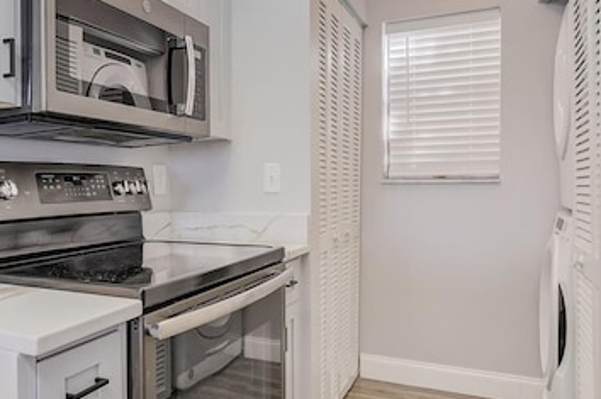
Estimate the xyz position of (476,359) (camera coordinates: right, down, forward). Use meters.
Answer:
(0.94, 0.87, 3.06)

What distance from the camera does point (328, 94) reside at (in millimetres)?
2421

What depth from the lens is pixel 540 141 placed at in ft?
9.49

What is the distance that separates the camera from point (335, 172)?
8.40 feet

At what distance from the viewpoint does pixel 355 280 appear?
3.10 m

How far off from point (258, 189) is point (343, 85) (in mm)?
820

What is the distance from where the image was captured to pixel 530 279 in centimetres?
296

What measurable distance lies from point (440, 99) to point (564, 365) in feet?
4.95

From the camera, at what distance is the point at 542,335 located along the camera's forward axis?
2.64 m

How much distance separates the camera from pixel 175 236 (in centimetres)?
230

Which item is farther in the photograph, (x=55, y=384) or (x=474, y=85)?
(x=474, y=85)

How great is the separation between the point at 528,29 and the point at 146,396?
2665mm

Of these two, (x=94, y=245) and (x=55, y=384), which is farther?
(x=94, y=245)

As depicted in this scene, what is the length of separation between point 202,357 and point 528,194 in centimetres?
215

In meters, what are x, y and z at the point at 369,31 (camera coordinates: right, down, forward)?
(0.39, -0.98, 3.15)

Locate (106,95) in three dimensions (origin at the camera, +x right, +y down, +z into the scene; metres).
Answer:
(-0.56, -0.30, 1.47)

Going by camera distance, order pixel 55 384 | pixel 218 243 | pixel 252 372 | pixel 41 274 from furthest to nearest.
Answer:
pixel 218 243
pixel 252 372
pixel 41 274
pixel 55 384

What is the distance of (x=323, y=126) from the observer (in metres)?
2.34

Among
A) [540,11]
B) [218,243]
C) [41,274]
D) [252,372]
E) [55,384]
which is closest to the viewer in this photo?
[55,384]

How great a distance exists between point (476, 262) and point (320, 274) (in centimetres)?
110

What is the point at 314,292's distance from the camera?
7.35 ft

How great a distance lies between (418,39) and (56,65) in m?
2.28

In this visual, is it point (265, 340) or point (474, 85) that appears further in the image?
point (474, 85)
